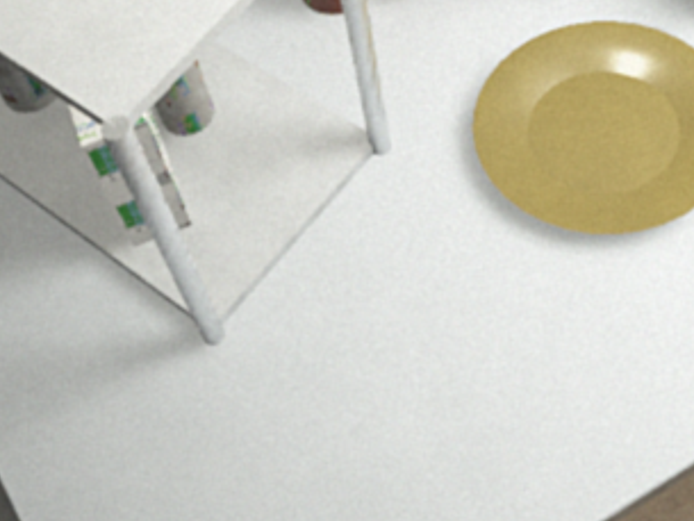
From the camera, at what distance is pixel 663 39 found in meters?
1.248

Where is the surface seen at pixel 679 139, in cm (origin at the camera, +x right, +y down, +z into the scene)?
(29.2, -10.7, 121.0)

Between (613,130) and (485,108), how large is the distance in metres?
0.114

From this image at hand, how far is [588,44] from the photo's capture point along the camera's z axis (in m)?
1.261

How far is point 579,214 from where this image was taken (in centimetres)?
117.6

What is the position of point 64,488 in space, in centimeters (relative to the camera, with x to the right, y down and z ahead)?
(-24.0, 19.5, 112.4)

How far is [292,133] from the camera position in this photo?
125.2cm

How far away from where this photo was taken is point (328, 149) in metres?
1.238

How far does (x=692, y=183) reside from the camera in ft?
3.865

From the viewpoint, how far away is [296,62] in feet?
4.290

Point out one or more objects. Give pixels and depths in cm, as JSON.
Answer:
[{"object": "plate", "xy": [606, 128], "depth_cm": 122.5}]

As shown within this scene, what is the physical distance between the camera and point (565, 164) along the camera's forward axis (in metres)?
1.212
